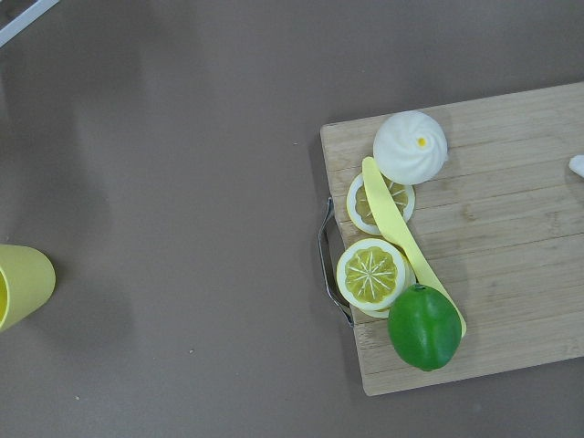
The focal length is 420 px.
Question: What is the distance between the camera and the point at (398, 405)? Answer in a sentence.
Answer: It's 379 millimetres away.

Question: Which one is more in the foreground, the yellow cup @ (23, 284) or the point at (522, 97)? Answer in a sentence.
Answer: The yellow cup @ (23, 284) sits closer.

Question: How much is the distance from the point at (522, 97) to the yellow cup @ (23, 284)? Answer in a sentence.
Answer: It comes to 436 millimetres.

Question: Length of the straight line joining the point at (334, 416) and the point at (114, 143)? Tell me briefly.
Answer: About 312 millimetres, straight-line.

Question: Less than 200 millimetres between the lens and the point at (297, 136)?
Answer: No.

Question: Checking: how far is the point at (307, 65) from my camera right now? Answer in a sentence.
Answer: The point at (307, 65) sits about 380 millimetres away.

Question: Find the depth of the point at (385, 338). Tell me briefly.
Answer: Estimated at 365 millimetres.

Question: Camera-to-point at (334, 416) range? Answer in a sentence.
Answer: The point at (334, 416) sits about 378 millimetres away.

